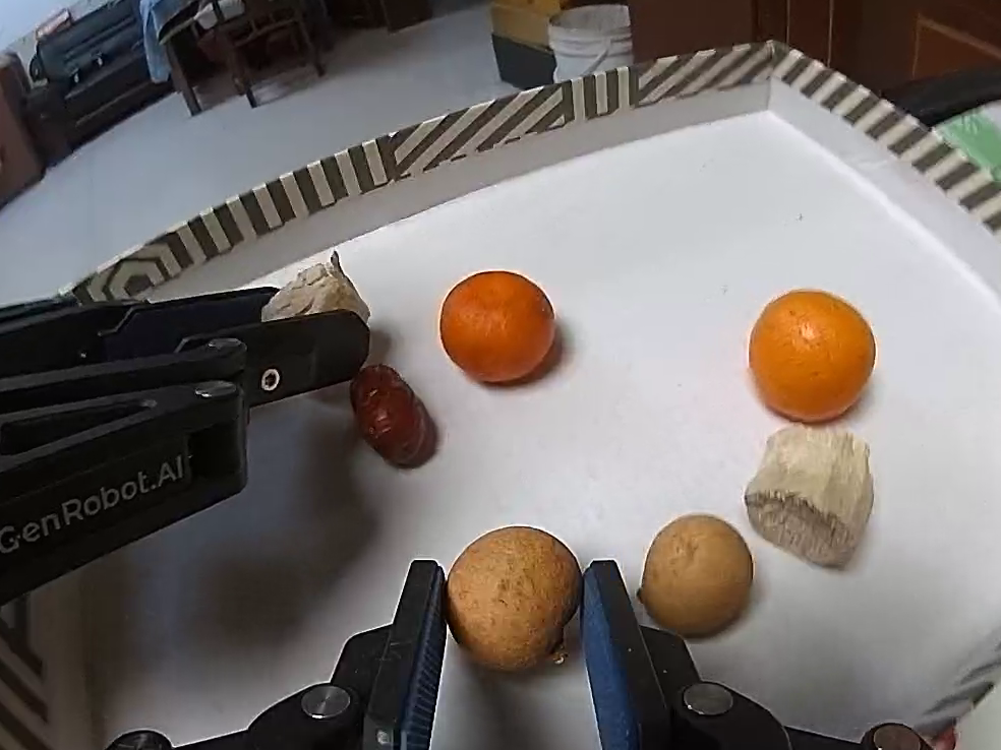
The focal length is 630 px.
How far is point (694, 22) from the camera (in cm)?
120.4
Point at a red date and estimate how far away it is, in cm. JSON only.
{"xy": [393, 416], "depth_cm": 15.3}
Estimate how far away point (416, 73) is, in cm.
241.0
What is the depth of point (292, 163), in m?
2.052
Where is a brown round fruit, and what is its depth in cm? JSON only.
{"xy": [510, 597], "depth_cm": 10.9}
